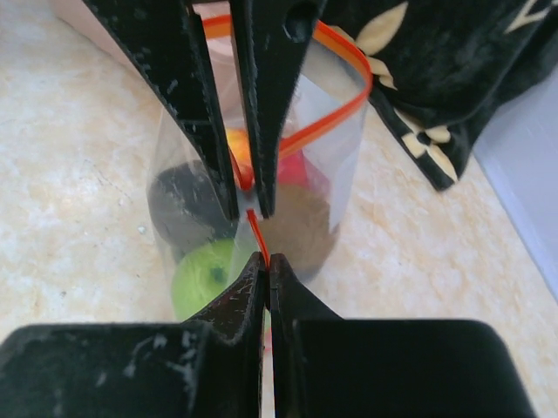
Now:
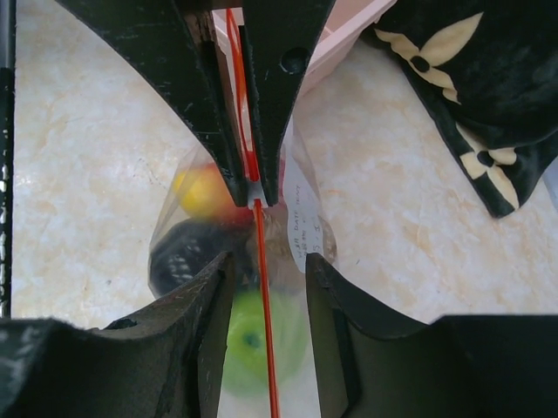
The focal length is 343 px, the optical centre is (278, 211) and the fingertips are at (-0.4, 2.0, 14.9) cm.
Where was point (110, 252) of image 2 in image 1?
[61, 261]
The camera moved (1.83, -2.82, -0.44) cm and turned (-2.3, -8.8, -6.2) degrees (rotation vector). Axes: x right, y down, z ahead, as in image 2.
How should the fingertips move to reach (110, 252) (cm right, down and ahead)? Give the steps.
In image 1: (61, 261)
Lens distortion: small
Without the rotation = (61, 261) rotated by (2.3, 8.8, 6.2) degrees = (126, 225)
Disparity in y = 225 - 252 = -27 px
Pixels from centre = 225 - 211 = 14 px
Depth = (focal length * move down - pixels from centre * move ahead) / disparity = (343 * (-2.82) - 14 * (-0.44)) / (-27) = (-967.26 - (-6.16)) / (-27) = -961.1 / (-27) = 35.6 cm
Right of the camera ~ -17.7 cm
Down from the camera ~ 4.2 cm
From the fingertips = (right, down, depth) - fingertips = (-17.7, 4.2, 35.6) - (-0.4, 2.0, 14.9) = (-17.3, 2.2, 20.7) cm
Between the fingers? no
